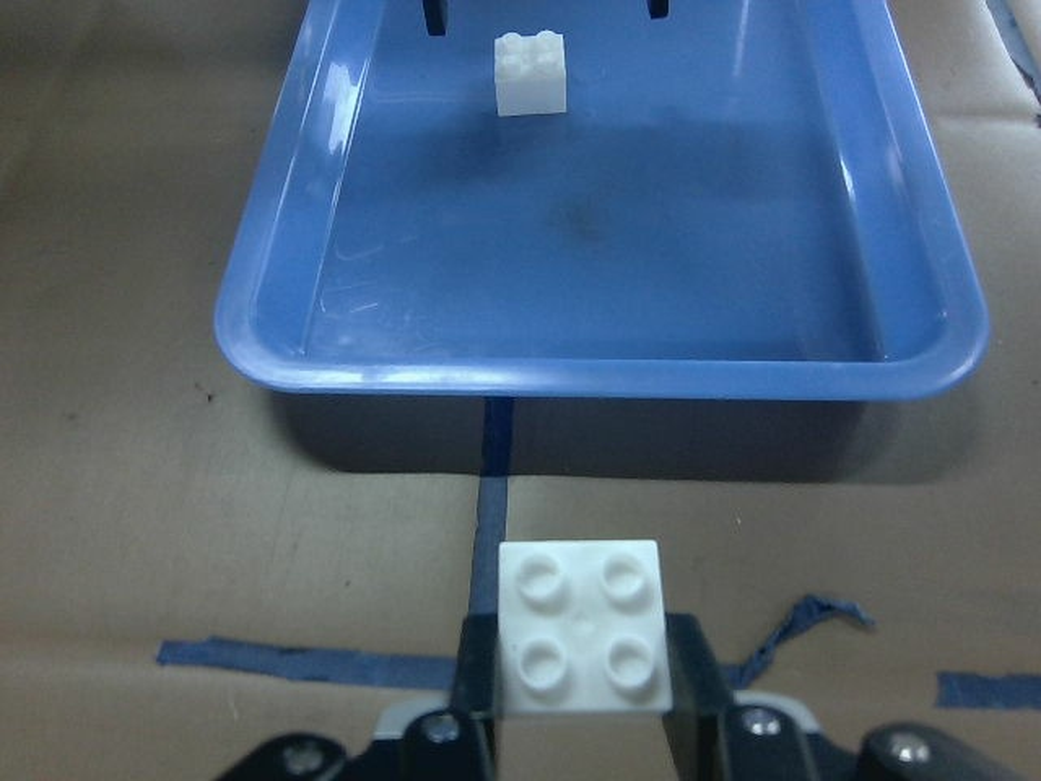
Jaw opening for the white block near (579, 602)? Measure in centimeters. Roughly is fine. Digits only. 3
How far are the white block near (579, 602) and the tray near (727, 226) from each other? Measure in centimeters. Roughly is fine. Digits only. 21
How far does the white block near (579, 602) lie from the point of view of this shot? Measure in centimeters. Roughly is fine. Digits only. 15
